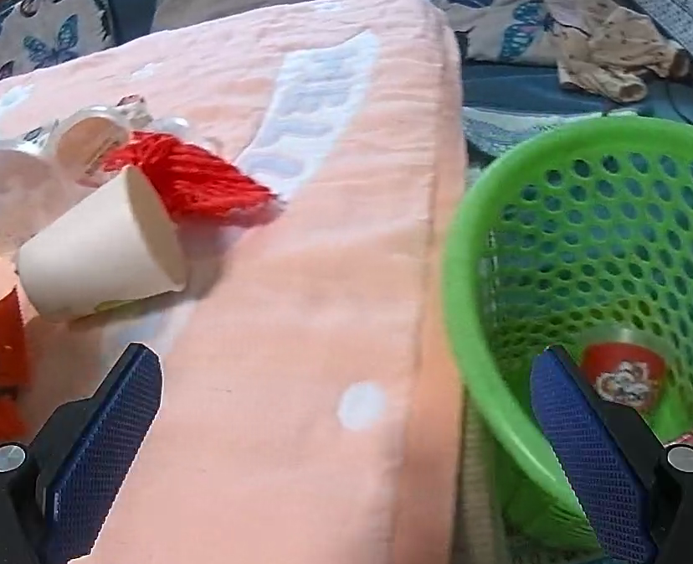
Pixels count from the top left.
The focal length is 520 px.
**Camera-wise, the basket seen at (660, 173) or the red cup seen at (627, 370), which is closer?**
the basket

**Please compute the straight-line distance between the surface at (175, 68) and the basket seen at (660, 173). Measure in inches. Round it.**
19 in

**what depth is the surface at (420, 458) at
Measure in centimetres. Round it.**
20 cm

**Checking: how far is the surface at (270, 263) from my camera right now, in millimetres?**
286 mm

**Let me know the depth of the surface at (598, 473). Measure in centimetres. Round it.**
8 cm

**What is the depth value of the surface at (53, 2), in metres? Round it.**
1.15 m

